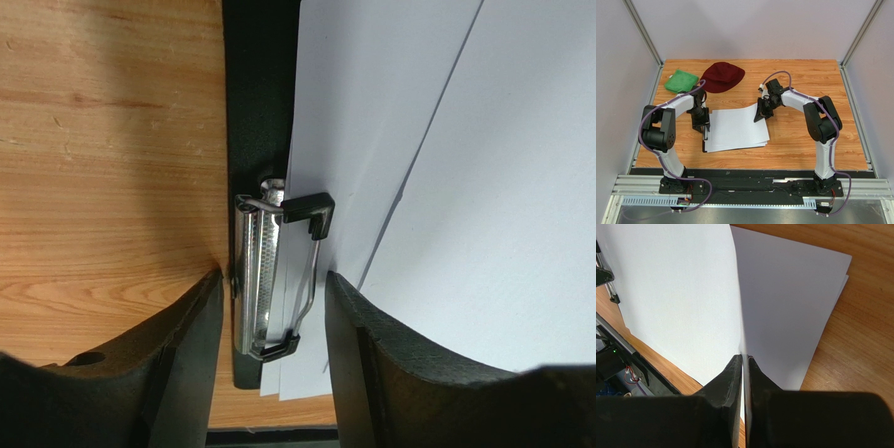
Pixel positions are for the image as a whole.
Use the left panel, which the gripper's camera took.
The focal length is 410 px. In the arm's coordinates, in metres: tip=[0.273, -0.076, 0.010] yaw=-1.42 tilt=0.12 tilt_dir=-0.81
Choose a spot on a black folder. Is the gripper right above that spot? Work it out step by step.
Black folder: pixel (255, 94)
Going straight down, the gripper lands at: (273, 282)
Error right in the image: about -0.004 m
Error up in the image: about 0.073 m
Image right, in the arm's axes = (cos(yaw), sin(yaw)) = (cos(-1.42), sin(-1.42)) = (0.150, -0.989)
Image up, in the arm's axes = (-sin(yaw), cos(yaw)) = (0.989, 0.150)
Move = error right * image right + error up * image up = -0.004 * (0.150, -0.989) + 0.073 * (0.989, 0.150) = (0.072, 0.015) m
Goal = tip + move = (0.273, -0.076) + (0.072, 0.015) = (0.345, -0.061) m
Length of the move = sqrt(0.072^2 + 0.015^2) = 0.074 m
Lined up (within 0.02 m)? 0.074 >= 0.02, so no
